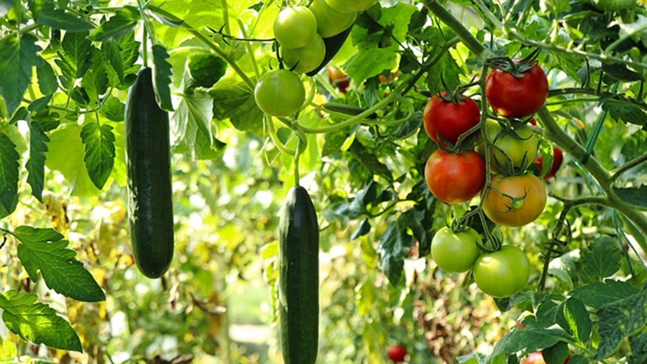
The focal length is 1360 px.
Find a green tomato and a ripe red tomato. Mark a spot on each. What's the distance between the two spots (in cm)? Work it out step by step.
Green tomato: at (502, 271), depth ~ 140.8 cm
Ripe red tomato: at (455, 175), depth ~ 142.9 cm
Offset across the image ~ 11.0 cm
Depth offset = 142.9 - 140.8 = 2.1 cm
Straight-line distance = sqrt(offset across the image**2 + depth offset**2) = sqrt(11.0**2 + 2.1**2) = 11.2 cm
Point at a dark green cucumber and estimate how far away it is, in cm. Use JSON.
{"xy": [147, 178], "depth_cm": 139.8}
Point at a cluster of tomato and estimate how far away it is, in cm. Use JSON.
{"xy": [469, 173], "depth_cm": 142.9}
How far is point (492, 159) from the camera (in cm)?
145.8
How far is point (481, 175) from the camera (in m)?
1.44
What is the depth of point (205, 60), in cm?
168.1
